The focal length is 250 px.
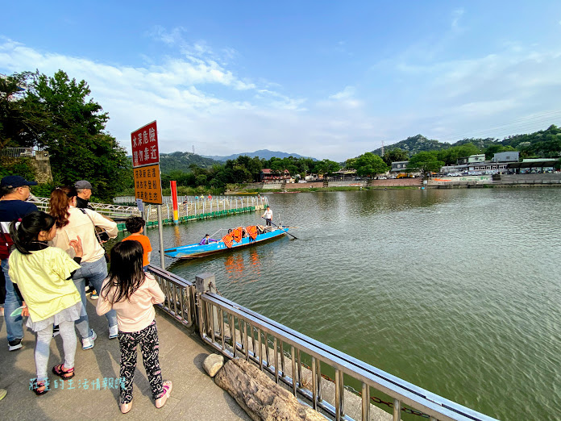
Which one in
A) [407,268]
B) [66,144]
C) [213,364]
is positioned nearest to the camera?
[213,364]

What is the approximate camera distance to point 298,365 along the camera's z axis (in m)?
2.96

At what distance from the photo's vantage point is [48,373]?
335 cm

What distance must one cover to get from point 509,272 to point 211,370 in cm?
1316

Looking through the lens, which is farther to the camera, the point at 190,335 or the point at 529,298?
the point at 529,298

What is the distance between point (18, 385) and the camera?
314 centimetres

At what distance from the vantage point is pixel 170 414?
276cm

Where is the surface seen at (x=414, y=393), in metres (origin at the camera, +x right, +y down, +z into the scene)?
(1.06, 1.44, 2.00)

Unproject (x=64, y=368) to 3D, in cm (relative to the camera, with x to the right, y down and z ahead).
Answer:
(-270, 197, 317)

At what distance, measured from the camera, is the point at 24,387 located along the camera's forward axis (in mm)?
3102

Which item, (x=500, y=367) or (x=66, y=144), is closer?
(x=500, y=367)

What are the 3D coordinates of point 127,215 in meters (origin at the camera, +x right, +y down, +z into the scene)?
(-13.91, 0.48, 23.05)

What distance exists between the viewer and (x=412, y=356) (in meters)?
6.27

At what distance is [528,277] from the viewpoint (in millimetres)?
10305

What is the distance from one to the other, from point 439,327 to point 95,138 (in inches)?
1173

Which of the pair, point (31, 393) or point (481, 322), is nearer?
point (31, 393)

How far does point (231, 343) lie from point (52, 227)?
279 cm

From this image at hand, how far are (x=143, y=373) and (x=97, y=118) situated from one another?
30802mm

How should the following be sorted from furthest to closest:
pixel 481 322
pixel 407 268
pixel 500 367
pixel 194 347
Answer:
pixel 407 268, pixel 481 322, pixel 500 367, pixel 194 347

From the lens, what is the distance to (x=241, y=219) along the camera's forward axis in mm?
28172

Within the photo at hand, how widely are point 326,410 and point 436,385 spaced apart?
411cm

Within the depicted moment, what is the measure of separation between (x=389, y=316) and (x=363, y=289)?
1.91 metres

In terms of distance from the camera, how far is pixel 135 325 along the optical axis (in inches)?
105
